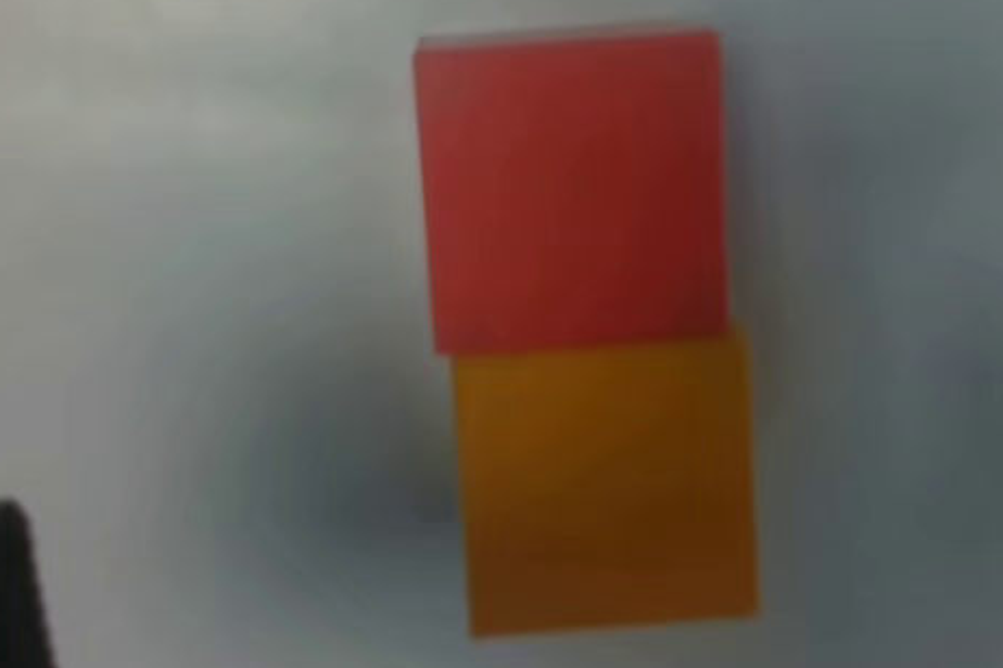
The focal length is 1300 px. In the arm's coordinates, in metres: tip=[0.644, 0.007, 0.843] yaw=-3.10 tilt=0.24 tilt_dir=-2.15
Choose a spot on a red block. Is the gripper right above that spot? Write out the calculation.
Red block: at (574, 176)
Going straight down, the gripper lands at: (499, 373)
Gap right in the picture: about 0.010 m
Gap up in the picture: about 0.026 m
Picture right, in the arm's axes = (cos(yaw), sin(yaw)) = (cos(-3.10), sin(-3.10)) = (-0.999, -0.042)
Picture up, in the arm's axes = (-sin(yaw), cos(yaw)) = (0.042, -0.999)
Move = gap right * picture right + gap up * picture up = 0.010 * (-0.999, -0.042) + 0.026 * (0.042, -0.999) = (-0.009, -0.026) m
Target = tip + move = (0.644, 0.007) + (-0.009, -0.026) = (0.635, -0.019) m
Length of the move = sqrt((-0.009)^2 + (-0.026)^2) = 0.028 m
Lined up (within 0.02 m)? 0.028 >= 0.02, so no
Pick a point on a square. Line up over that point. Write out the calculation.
Square: at (606, 480)
Going straight down, the gripper lands at: (499, 373)
Gap right in the picture: about 0.013 m
Gap up in the picture: about -0.015 m
Picture right, in the arm's axes = (cos(yaw), sin(yaw)) = (cos(-3.10), sin(-3.10)) = (-0.999, -0.042)
Picture up, in the arm's axes = (-sin(yaw), cos(yaw)) = (0.042, -0.999)
Move = gap right * picture right + gap up * picture up = 0.013 * (-0.999, -0.042) + (-0.015) * (0.042, -0.999) = (-0.014, 0.014) m
Target = tip + move = (0.644, 0.007) + (-0.014, 0.014) = (0.630, 0.021) m
Length of the move = sqrt((-0.014)^2 + 0.014^2) = 0.01980 m
Lined up before moving (within 0.02 m)? 0.01980 < 0.02, so yes
